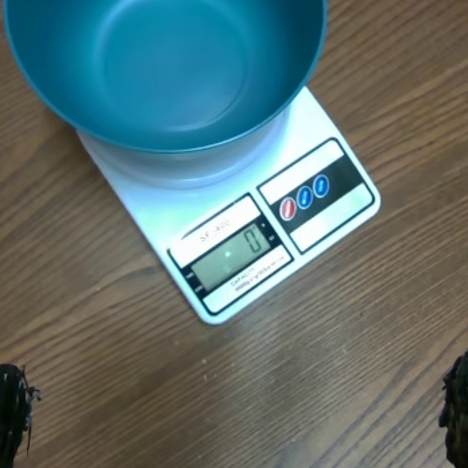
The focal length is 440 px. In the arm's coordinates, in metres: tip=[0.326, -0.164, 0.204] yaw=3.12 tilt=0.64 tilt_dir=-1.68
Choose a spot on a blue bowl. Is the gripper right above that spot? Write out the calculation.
Blue bowl: at (166, 68)
Spot straight below the gripper: (217, 340)
Gap right in the picture ≈ -0.039 m
Gap up in the picture ≈ 0.173 m
Picture right, in the arm's axes = (cos(yaw), sin(yaw)) = (cos(3.12), sin(3.12)) = (-1.000, 0.022)
Picture up, in the arm's axes = (-sin(yaw), cos(yaw)) = (-0.022, -1.000)
Move = gap right × picture right + gap up × picture up = -0.039 × (-1.000, 0.022) + 0.173 × (-0.022, -1.000) = (0.035, -0.174) m
Target = tip + move = (0.326, -0.164) + (0.035, -0.174) = (0.361, -0.338) m
Length of the move = √(0.035² + (-0.174)²) = 0.177 m
Lined up (within 0.02 m)? 0.177 ≥ 0.02, so no
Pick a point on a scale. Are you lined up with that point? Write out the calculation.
Scale: at (242, 207)
Spot straight below the gripper: (217, 340)
Gap right in the picture ≈ 0.014 m
Gap up in the picture ≈ 0.088 m
Picture right, in the arm's axes = (cos(yaw), sin(yaw)) = (cos(3.12), sin(3.12)) = (-1.000, 0.022)
Picture up, in the arm's axes = (-sin(yaw), cos(yaw)) = (-0.022, -1.000)
Move = gap right × picture right + gap up × picture up = 0.014 × (-1.000, 0.022) + 0.088 × (-0.022, -1.000) = (-0.016, -0.088) m
Target = tip + move = (0.326, -0.164) + (-0.016, -0.088) = (0.310, -0.252) m
Length of the move = √((-0.016)² + (-0.088)²) = 0.089 m
Lined up (within 0.02 m)? 0.089 ≥ 0.02, so no
